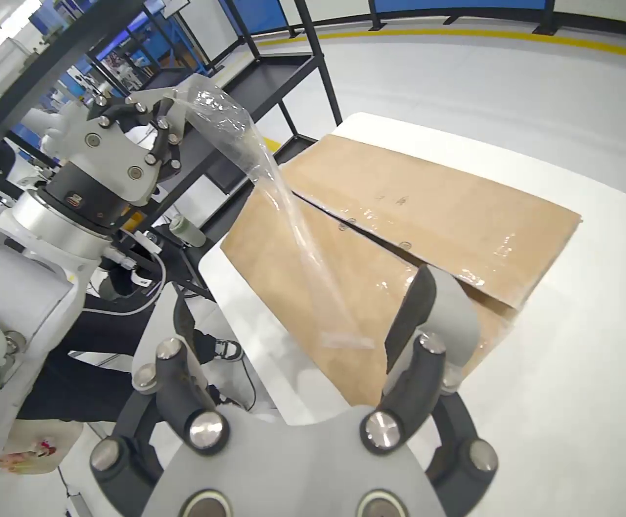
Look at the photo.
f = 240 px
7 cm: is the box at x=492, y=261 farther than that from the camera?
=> Yep.
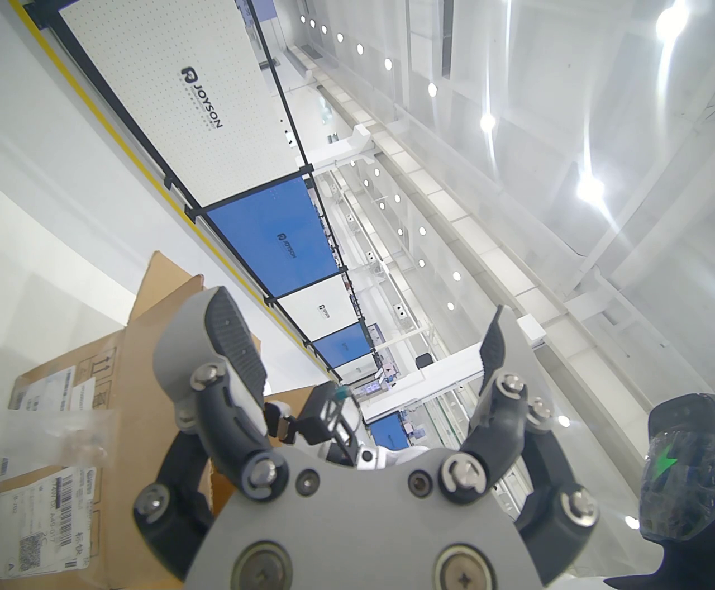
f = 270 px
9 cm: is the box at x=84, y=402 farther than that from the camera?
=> Yep.
